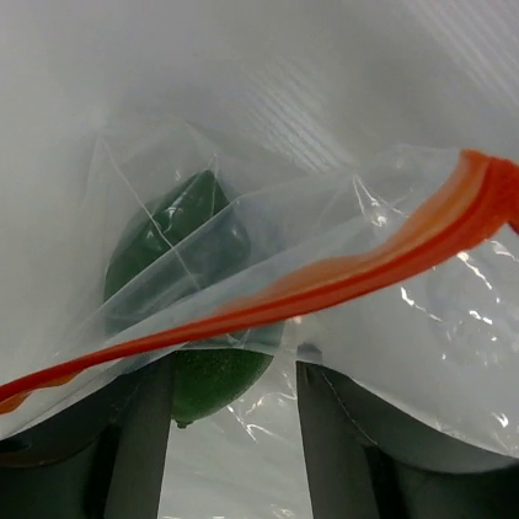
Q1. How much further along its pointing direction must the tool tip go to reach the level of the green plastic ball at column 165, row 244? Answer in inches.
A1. Roughly 1.9 inches

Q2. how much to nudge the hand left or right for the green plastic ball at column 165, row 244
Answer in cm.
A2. Left: 2.5 centimeters

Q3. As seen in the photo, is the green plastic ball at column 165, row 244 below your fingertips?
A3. No

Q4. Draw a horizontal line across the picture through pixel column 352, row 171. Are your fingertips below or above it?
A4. Below

